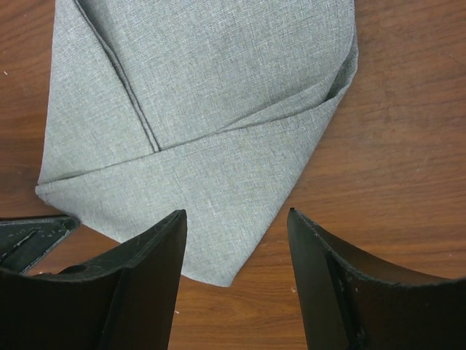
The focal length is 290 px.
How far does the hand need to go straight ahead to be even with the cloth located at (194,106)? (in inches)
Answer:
Something like 4.7 in.
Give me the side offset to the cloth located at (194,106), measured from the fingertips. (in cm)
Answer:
I'd say 3.6 cm left.
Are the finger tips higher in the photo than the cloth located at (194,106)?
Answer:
No.
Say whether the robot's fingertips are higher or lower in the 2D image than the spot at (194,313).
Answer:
In the 2D image, the robot's fingertips appear higher than the spot at (194,313).
